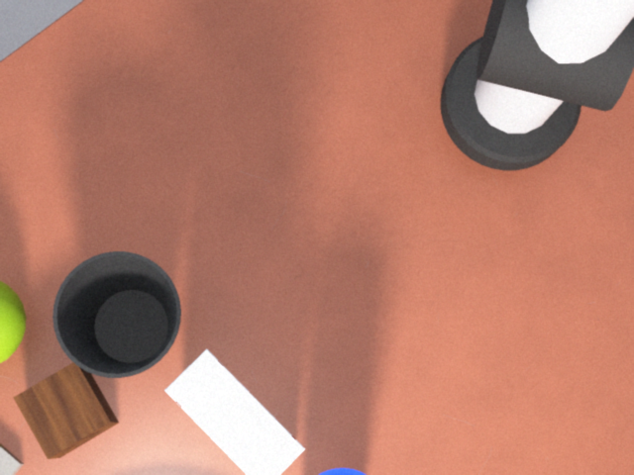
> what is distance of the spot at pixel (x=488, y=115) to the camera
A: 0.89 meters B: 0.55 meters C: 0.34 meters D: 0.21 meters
A: 0.89 meters
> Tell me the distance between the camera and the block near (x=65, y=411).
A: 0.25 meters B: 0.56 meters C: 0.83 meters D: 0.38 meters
C: 0.83 meters
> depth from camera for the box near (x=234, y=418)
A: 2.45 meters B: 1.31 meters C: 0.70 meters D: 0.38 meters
C: 0.70 meters
